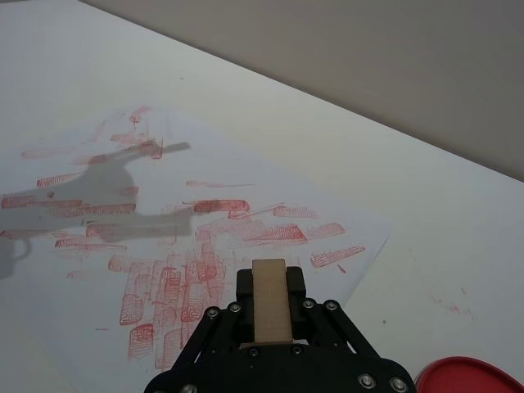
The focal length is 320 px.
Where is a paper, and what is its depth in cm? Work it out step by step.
Pixel: (133, 214)
Opposite edges: (11, 299), (296, 177)
Span in the image = sqrt((296 - 11)^2 + (299 - 177)^2) = 310 px
True span: about 21.2 cm
Distance = focal length * true span / span in the image = 320 * 21.2 / 310 = 21.9 cm
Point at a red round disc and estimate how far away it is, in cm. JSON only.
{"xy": [453, 374], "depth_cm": 15.8}
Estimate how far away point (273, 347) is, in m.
0.11
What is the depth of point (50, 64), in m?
0.41
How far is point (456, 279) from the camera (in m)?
0.21
